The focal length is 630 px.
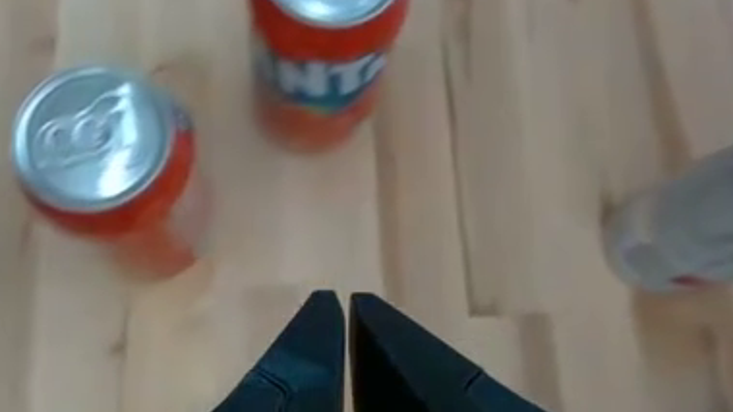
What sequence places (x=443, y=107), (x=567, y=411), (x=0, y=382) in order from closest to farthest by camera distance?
(x=0, y=382), (x=567, y=411), (x=443, y=107)

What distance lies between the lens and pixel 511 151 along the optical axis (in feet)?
1.188

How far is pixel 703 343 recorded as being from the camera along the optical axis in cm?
34.7

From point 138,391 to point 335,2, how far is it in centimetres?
20.6

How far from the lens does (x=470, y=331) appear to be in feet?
1.086

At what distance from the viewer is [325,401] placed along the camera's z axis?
0.222 ft

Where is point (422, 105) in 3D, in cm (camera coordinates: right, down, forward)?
(3.0, -5.7, 36.2)

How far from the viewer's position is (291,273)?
32.5 cm

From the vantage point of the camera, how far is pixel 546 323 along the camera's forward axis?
33.8 centimetres

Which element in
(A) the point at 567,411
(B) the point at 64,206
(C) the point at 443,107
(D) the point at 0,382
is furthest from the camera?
(C) the point at 443,107

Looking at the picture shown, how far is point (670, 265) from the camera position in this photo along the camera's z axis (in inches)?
12.15

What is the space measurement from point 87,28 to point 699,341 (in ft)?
1.231

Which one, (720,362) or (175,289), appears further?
(720,362)

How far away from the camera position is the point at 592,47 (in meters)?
0.388

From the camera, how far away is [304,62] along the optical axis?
0.811 feet

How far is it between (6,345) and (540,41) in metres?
0.339

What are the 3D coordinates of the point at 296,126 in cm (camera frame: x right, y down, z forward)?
(-3.5, -3.9, 30.6)

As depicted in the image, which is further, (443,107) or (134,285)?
(443,107)

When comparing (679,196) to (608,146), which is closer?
(679,196)

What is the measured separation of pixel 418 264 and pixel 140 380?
154 millimetres

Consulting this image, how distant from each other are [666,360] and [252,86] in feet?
0.868

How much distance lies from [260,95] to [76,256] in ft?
0.414

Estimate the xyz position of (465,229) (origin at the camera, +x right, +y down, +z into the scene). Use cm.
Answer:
(5.2, 1.3, 34.6)
